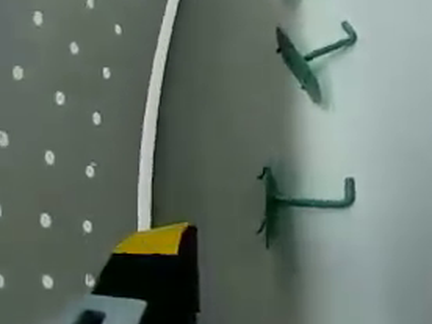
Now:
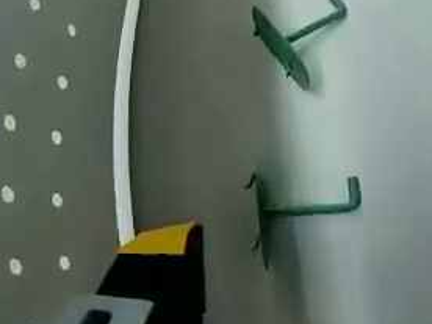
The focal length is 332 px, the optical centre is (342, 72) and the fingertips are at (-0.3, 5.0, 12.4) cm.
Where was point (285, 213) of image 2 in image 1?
[289, 203]
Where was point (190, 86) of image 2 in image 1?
[215, 92]
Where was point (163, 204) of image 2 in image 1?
[182, 192]
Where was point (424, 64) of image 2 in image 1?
[423, 88]
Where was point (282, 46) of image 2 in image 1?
[299, 63]
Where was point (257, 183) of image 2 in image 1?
[267, 175]
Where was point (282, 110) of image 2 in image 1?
[294, 119]
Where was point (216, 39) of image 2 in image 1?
[242, 52]
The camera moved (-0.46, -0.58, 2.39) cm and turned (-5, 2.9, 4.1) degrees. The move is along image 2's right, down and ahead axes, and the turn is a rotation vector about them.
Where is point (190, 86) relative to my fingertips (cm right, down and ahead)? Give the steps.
Match in image 1: (215, 92)
Lens distortion: large, but it mostly cancels out here
With the camera's turn undone = (215, 92) rotated by (5, -2.9, -4.1) degrees = (196, 73)
Shift in y = 73 − 86 = -13 px
Pixels from centre = 73 − 72 = 1 px
Depth = (focal length × move down − pixels from centre × move ahead) ÷ shift = (332 × (-0.58) − 1 × 2.39) ÷ (-13) = (-192.56 − 2.39) ÷ (-13) = -194.95 ÷ (-13) = 15.0 cm
Right of the camera ≈ -7.4 cm
Down from the camera ≈ 0.7 cm
From the fingertips = (right, down, depth) − fingertips = (-7.4, 0.7, 15.0) − (-0.3, 5.0, 12.4) = (-7.1, -4.3, 2.6) cm
Would the fingertips close on that exact spot? no
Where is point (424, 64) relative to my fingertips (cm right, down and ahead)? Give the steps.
Match in image 1: (423, 88)
Lens distortion: small
With the camera's turn undone = (423, 88) rotated by (5, -2.9, -4.1) degrees = (405, 54)
Shift in x = 405 − 424 = -19 px
Pixels from centre = 405 − 342 = 63 px
Depth = (focal length × move right − pixels from centre × move ahead) ÷ shift = (332 × (-0.46) − 63 × 2.39) ÷ (-19) = (-152.72 − 150.57) ÷ (-19) = -303.29 ÷ (-19) = 16.0 cm
Right of the camera = (x − centre x) × depth ÷ focal length = (424 − 342) × 16.0 ÷ 332 = 4.0 cm
Down from the camera = (y − centre y) × depth ÷ focal length = (64 − 72) × 16.0 ÷ 332 = -0.4 cm
From the fingertips = (right, down, depth) − fingertips = (4.0, -0.4, 16.0) − (-0.3, 5.0, 12.4) = (4.3, -5.4, 3.6) cm
Would the fingertips close on that exact spot? no
